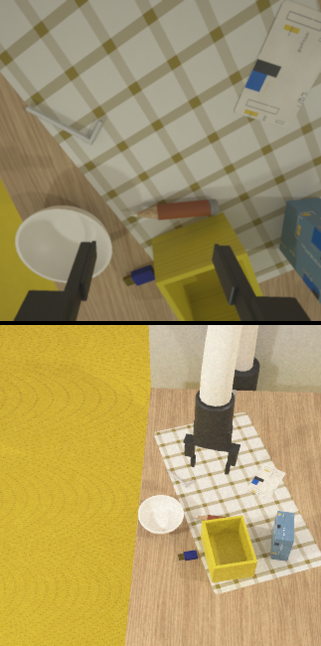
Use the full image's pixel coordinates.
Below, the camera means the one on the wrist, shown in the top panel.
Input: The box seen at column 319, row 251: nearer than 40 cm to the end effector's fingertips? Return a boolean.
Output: true
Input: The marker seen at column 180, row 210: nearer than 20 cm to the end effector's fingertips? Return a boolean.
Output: true
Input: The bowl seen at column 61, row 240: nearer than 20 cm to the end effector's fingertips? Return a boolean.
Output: true
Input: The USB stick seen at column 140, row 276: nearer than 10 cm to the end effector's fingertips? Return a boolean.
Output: false
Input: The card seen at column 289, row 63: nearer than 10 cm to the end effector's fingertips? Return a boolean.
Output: false
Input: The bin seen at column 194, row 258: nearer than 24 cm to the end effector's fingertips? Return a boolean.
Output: true
